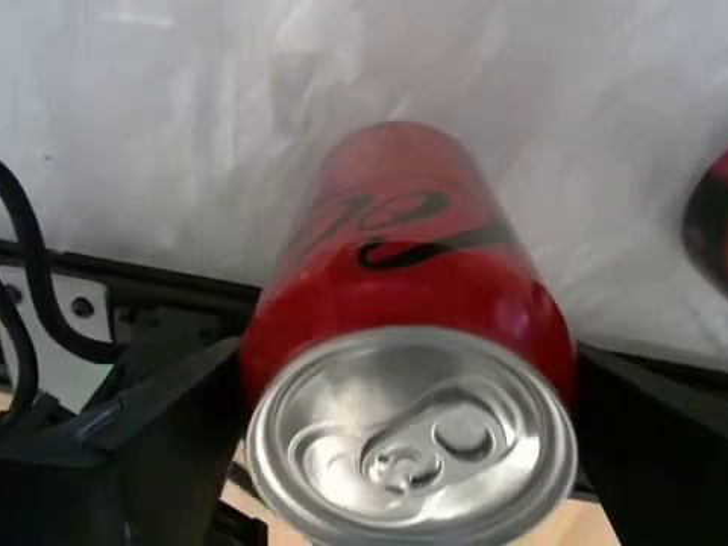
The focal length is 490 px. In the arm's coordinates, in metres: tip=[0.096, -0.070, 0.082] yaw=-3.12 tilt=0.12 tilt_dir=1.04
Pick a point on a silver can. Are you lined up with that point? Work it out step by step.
Silver can: at (413, 440)
Where the gripper would land: (386, 363)
Offset right in the picture ≈ 0.003 m
Offset up in the picture ≈ 0.010 m (measured in the arm's xy plane; from this camera angle, the point appears below the landing spot)
Picture right, in the arm's axes = (cos(yaw), sin(yaw)) = (cos(-3.12), sin(-3.12)) = (-1.000, -0.022)
Picture up, in the arm's axes = (-sin(yaw), cos(yaw)) = (0.022, -1.000)
Move = offset right * picture right + offset up * picture up = 0.003 * (-1.000, -0.022) + 0.010 * (0.022, -1.000) = (-0.003, -0.010) m
Target = tip + move = (0.096, -0.070) + (-0.003, -0.010) = (0.093, -0.080) m
Distance to move = sqrt((-0.003)^2 + (-0.010)^2) = 0.010 m
Lined up (within 0.02 m)? 0.010 < 0.02, so yes
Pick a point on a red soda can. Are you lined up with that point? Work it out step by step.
Red soda can: at (408, 354)
Where the gripper would land: (386, 363)
Offset right in the picture ≈ 0.003 m
Offset up in the picture ≈ 0.024 m
Picture right, in the arm's axes = (cos(yaw), sin(yaw)) = (cos(-3.12), sin(-3.12)) = (-1.000, -0.022)
Picture up, in the arm's axes = (-sin(yaw), cos(yaw)) = (0.022, -1.000)
Move = offset right * picture right + offset up * picture up = 0.003 * (-1.000, -0.022) + 0.024 * (0.022, -1.000) = (-0.002, -0.024) m
Target = tip + move = (0.096, -0.070) + (-0.002, -0.024) = (0.094, -0.094) m
Distance to move = sqrt((-0.002)^2 + (-0.024)^2) = 0.024 m
Lined up (within 0.02 m)? 0.024 >= 0.02, so no
